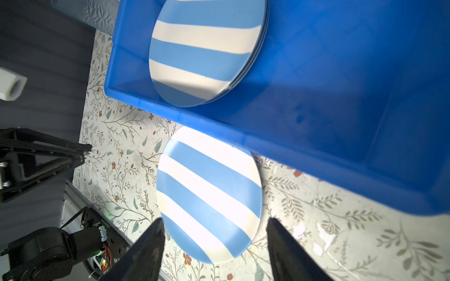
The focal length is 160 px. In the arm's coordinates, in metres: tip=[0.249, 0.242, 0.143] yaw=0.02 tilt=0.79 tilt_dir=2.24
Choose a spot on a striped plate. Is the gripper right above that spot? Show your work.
Striped plate: pixel (208, 180)
Going straight down, the gripper lands at: (268, 190)
Gap right in the picture ≈ -0.090 m
Gap up in the picture ≈ 0.007 m
Picture right, in the arm's axes = (cos(yaw), sin(yaw)) = (cos(0.02), sin(0.02)) = (1.000, 0.020)
Picture up, in the arm's axes = (-sin(yaw), cos(yaw)) = (-0.020, 1.000)
Move = gap right · picture right + gap up · picture up = -0.090 · (1.000, 0.020) + 0.007 · (-0.020, 1.000) = (-0.090, 0.005) m
Goal = tip + move = (0.249, 0.242) + (-0.090, 0.005) = (0.159, 0.247) m
Length of the move = √((-0.090)² + 0.005²) = 0.090 m
Lined up (within 0.02 m)? 0.090 ≥ 0.02, so no
